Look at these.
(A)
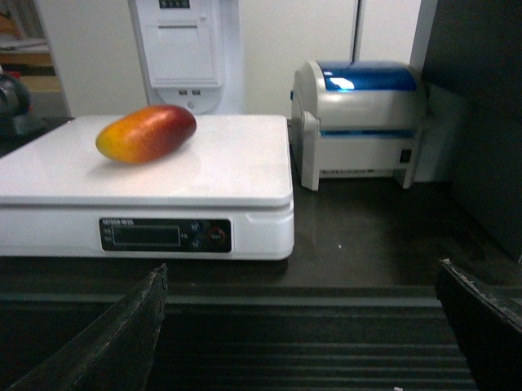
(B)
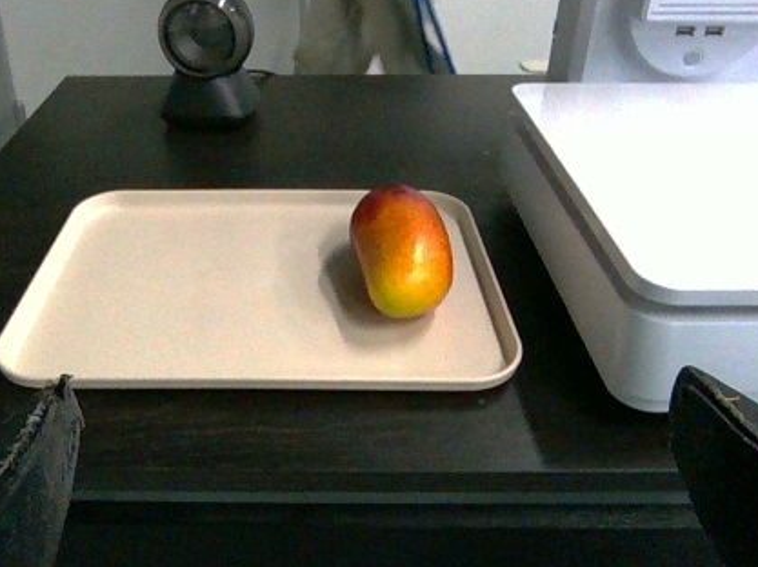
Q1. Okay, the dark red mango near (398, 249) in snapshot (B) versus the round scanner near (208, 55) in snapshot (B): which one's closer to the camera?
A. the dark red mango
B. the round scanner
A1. A

